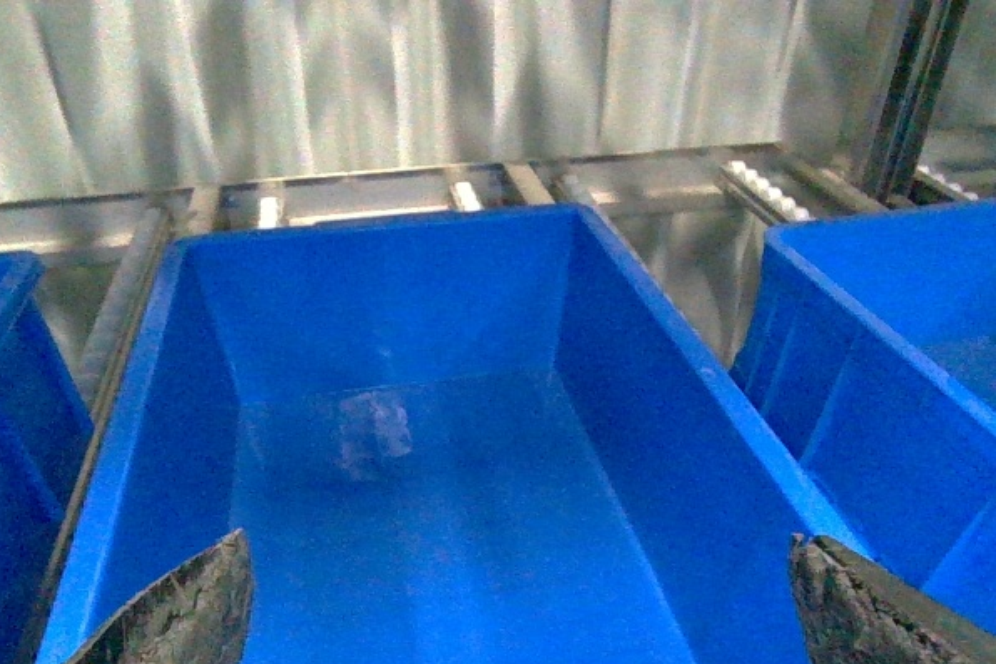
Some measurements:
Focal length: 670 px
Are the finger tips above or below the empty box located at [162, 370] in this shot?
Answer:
below
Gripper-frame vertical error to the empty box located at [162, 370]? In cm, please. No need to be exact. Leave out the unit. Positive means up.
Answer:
-13
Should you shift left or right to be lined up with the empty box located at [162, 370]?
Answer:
left
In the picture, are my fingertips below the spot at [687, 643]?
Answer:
no
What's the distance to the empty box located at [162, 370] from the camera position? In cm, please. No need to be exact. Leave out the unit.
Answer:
45
